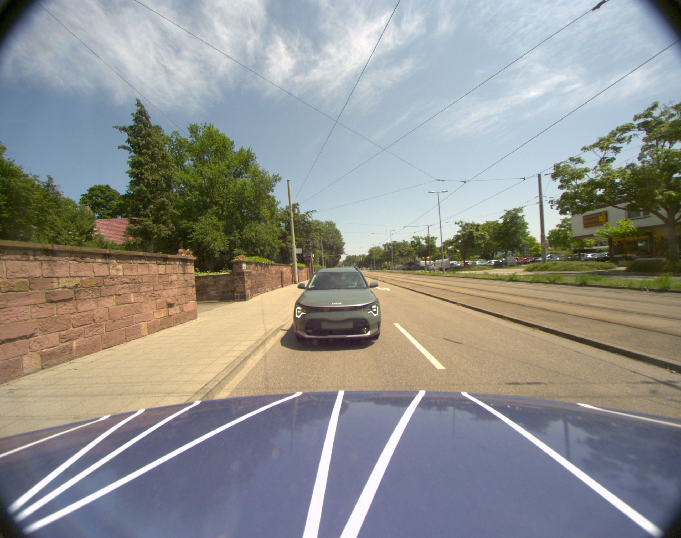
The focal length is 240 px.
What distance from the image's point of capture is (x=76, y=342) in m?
4.15

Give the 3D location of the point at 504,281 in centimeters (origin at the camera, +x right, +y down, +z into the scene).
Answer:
(1117, 66, 1643)

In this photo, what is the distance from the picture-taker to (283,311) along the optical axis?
9.45 m

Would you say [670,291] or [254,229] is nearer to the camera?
[670,291]

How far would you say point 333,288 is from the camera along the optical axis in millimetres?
7765

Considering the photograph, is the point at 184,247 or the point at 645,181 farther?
the point at 184,247

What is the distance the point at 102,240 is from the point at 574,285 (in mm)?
31950

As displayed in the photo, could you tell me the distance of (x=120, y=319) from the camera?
4.98 meters

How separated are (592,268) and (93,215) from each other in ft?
141

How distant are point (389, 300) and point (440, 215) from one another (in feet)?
68.9

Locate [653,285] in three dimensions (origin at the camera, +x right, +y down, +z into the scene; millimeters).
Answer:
(11350, 492, 8719)

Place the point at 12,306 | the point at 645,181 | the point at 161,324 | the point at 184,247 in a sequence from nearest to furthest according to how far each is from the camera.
1. the point at 12,306
2. the point at 161,324
3. the point at 645,181
4. the point at 184,247

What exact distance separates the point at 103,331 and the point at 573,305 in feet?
41.8

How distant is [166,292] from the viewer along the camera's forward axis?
637 centimetres

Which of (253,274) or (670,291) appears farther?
(253,274)

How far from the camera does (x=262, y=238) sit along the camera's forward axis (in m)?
28.7

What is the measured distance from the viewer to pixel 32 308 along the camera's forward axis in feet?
11.8

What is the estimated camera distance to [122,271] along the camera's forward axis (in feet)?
16.7

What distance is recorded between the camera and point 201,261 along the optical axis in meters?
43.0

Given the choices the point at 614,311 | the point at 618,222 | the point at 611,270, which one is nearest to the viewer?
the point at 614,311

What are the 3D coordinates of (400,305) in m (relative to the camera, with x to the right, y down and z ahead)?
(2.50, 1.45, 10.21)

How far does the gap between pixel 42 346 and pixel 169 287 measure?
9.34 feet

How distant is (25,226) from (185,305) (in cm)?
3301
